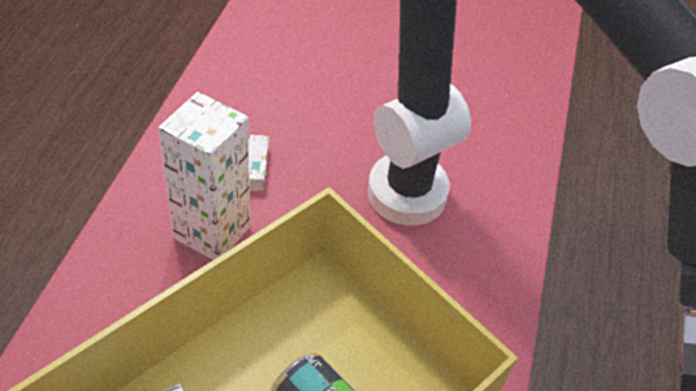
Which has the larger depth value, pixel (x=269, y=164) or the box at (x=207, y=174)?
a. the box at (x=207, y=174)
b. pixel (x=269, y=164)
b
Which has the larger distance to the camera, pixel (x=626, y=205) or pixel (x=388, y=234)?
a. pixel (x=388, y=234)
b. pixel (x=626, y=205)
b
please estimate depth for pixel (x=30, y=317)
a. 19 inches
b. 9 inches
c. 38 inches
c
Calculate the distance from pixel (x=280, y=390) to the box at (x=207, y=174).
a. 10 inches
b. 20 inches
a
Estimate the distance from the camera to pixel (x=587, y=127).
a. 99 inches
b. 32 inches
c. 56 inches
a
What's the distance to pixel (x=262, y=256) from the camera position?
a. 38 inches
b. 20 inches
c. 11 inches
a
Looking at this photo, what's the depth of pixel (x=280, y=390)?
a. 34 inches
b. 72 inches
a
What's the spatial distance between pixel (x=269, y=164) and pixel (x=30, y=317)?
a. 14 inches
b. 7 inches
c. 4 inches
d. 2 inches
a
